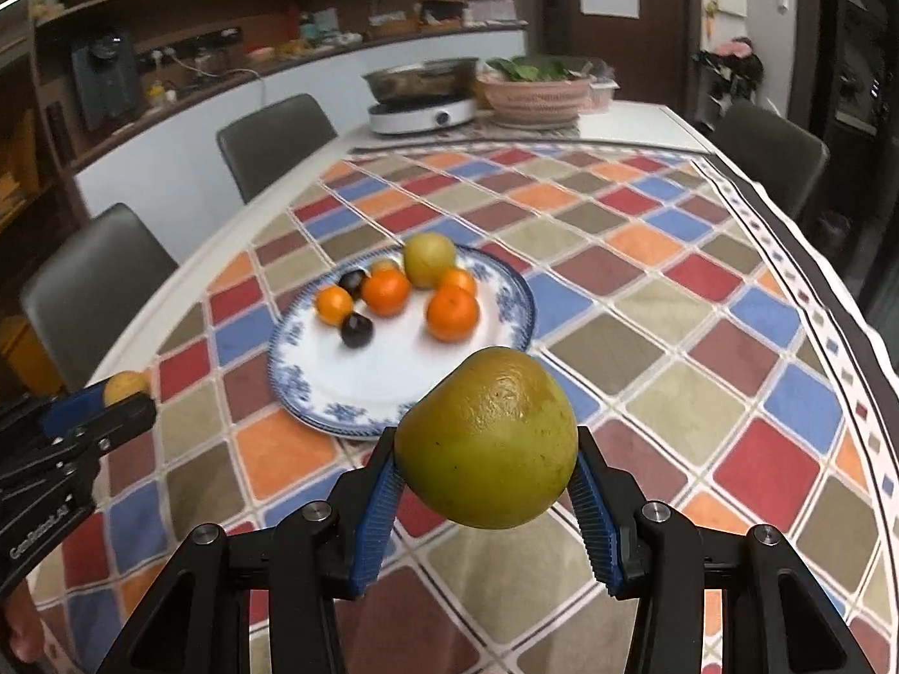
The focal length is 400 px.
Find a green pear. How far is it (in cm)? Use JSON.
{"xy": [488, 448], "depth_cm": 8.5}
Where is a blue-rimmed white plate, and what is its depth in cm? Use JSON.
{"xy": [349, 392], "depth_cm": 26.3}
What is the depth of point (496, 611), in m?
0.159
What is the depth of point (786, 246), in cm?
37.2
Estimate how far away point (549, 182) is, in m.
0.509
